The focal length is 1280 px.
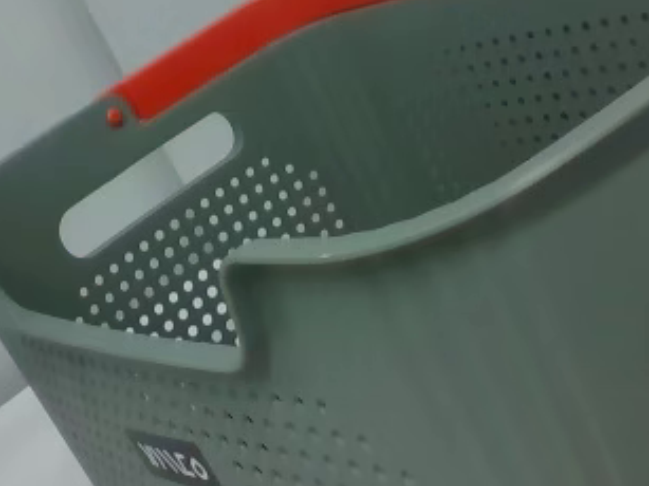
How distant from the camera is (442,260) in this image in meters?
0.28

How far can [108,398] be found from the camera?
17.57 inches

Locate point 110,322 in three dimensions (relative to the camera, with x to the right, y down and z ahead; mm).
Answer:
(-98, 37, 586)

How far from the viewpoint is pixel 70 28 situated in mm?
862

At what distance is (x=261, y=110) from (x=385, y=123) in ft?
0.20

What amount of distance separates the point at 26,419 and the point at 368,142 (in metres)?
0.31

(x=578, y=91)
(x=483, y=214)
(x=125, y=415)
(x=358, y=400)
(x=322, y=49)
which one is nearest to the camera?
(x=483, y=214)

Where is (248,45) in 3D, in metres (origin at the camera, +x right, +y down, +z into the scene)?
(-0.036, -0.095, 0.609)

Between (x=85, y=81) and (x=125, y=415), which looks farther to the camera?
(x=85, y=81)

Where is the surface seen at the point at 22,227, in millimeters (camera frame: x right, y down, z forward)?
(-133, -7, 557)

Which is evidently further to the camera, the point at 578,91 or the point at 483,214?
the point at 578,91

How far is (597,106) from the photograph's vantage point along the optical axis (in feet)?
1.73

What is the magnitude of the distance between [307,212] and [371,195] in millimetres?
33

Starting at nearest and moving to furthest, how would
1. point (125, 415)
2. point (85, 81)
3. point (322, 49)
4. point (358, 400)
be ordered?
point (358, 400) < point (125, 415) < point (322, 49) < point (85, 81)

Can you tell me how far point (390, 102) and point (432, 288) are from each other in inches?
13.20

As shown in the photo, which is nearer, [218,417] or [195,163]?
[218,417]

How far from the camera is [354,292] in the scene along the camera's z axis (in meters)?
0.29

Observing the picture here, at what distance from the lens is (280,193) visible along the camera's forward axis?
2.071 ft

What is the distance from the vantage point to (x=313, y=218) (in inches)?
25.23

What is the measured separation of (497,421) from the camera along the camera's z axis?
30.5cm

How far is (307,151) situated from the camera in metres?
0.63

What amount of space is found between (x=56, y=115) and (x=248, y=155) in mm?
292

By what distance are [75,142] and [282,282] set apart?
0.953ft
